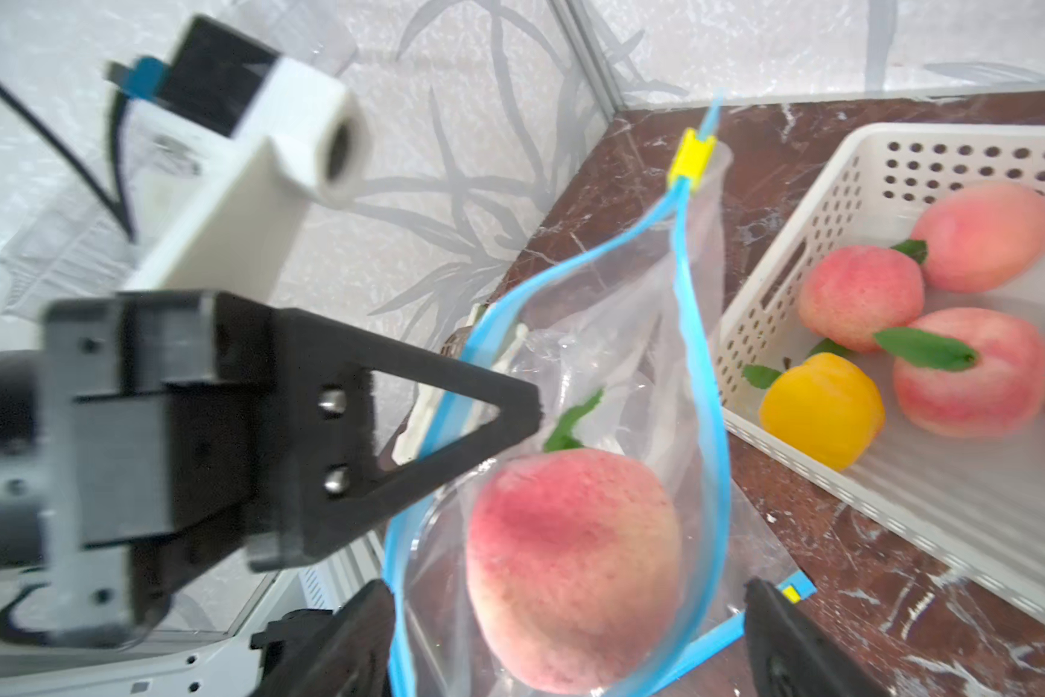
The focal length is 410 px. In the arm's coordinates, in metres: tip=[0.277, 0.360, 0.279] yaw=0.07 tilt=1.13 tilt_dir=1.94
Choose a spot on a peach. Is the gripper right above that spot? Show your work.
Peach: pixel (573, 563)
Spot straight below the gripper: (623, 608)
Error right in the image: about -0.010 m
Error up in the image: about 0.011 m
Image right, in the arm's axes = (cos(yaw), sin(yaw)) = (cos(0.07), sin(0.07)) = (0.998, 0.070)
Image up, in the arm's axes = (-sin(yaw), cos(yaw)) = (-0.070, 0.998)
Move = error right * image right + error up * image up = -0.010 * (0.998, 0.070) + 0.011 * (-0.070, 0.998) = (-0.011, 0.010) m
Target = tip + move = (0.277, 0.360) + (-0.011, 0.010) = (0.266, 0.370) m
Distance to move = sqrt((-0.011)^2 + 0.010^2) = 0.015 m
Lined up (within 0.02 m)? 0.015 < 0.02, so yes
